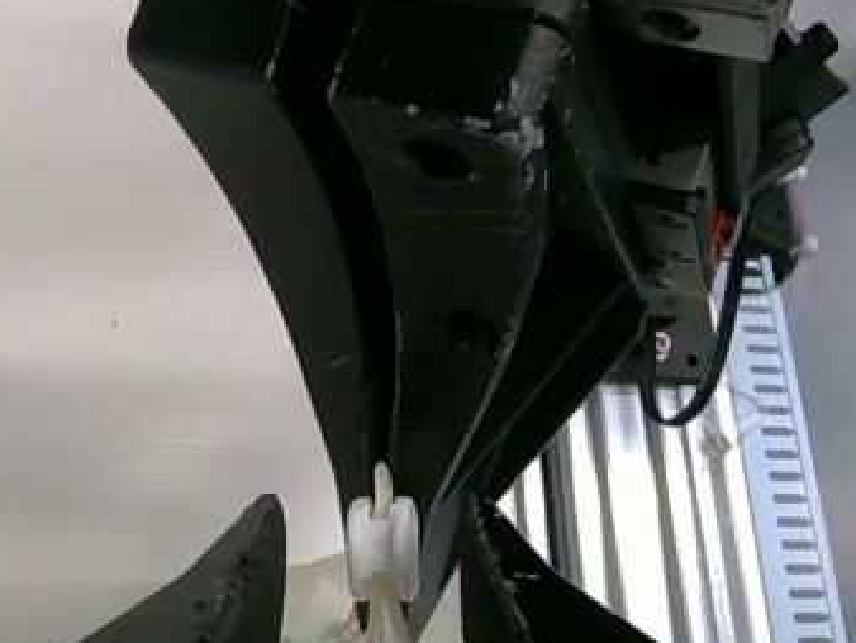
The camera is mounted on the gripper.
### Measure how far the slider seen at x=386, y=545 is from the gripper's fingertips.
8 millimetres.

